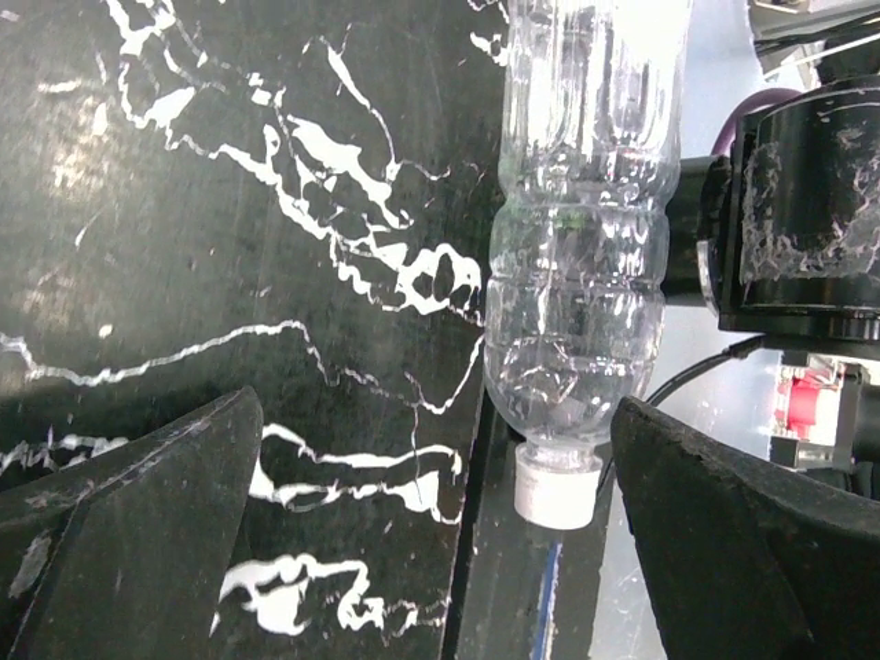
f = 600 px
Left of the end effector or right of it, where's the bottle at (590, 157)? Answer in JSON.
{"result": "right"}

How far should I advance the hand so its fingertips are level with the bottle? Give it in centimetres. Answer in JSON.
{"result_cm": 7.7}

